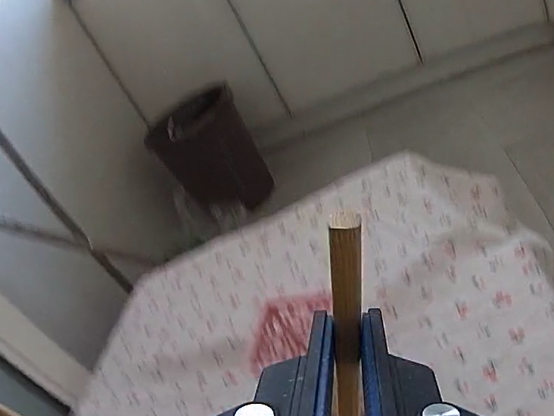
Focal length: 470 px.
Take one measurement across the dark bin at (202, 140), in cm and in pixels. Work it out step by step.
Real span: about 21.5 cm
Edge pixels: (174, 174), (251, 138)
Span in pixels = sqrt((251 - 174)^2 + (174 - 138)^2) = 85 px
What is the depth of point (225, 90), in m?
1.114
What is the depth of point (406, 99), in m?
1.349
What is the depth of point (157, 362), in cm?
55.2
